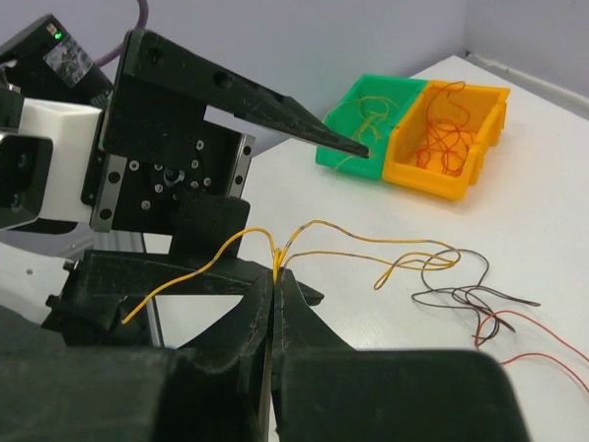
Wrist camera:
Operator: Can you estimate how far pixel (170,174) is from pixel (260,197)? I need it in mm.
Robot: about 438 mm
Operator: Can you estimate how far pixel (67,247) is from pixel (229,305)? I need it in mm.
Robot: about 393 mm
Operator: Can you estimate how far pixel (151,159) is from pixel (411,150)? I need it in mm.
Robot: about 489 mm
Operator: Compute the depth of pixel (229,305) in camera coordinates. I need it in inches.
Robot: about 21.2 in
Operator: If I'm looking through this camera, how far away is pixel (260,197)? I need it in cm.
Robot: about 66.3 cm
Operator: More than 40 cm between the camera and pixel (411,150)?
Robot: yes
